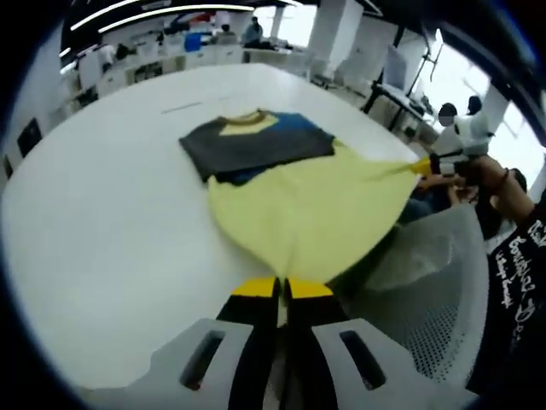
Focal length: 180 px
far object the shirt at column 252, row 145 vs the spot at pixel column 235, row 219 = The shirt at column 252, row 145
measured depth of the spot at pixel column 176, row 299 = 15.9cm
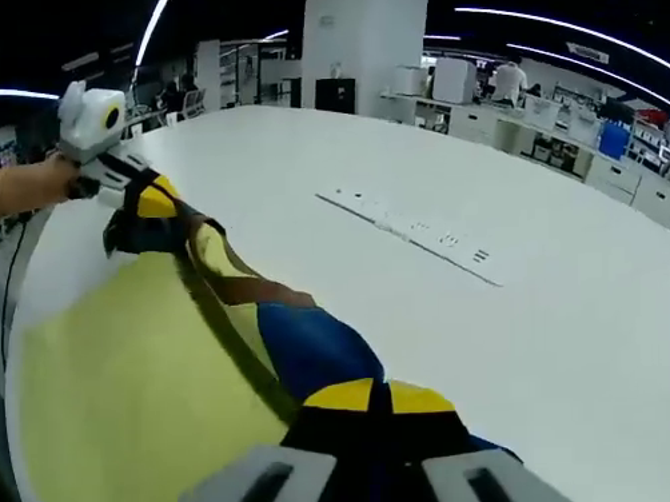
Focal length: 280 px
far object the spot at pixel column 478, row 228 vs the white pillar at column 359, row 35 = The white pillar at column 359, row 35
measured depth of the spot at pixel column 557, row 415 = 12.9cm
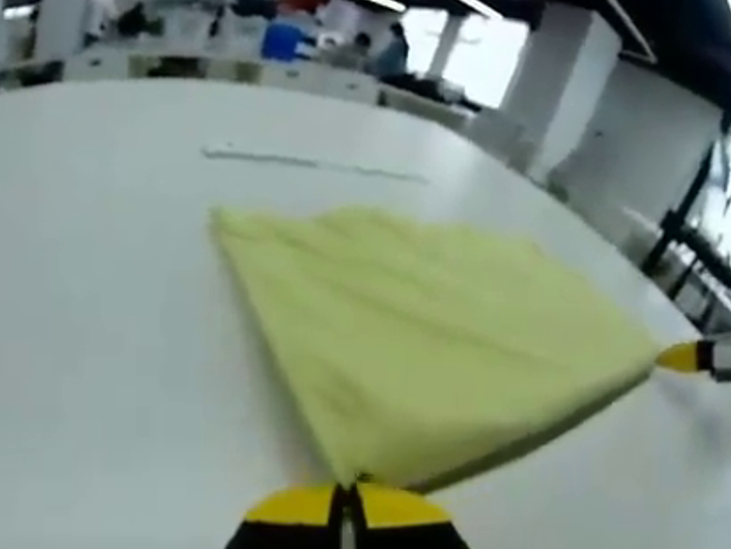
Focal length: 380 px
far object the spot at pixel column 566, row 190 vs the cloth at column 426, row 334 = The spot at pixel column 566, row 190
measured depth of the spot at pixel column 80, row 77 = 138.0cm
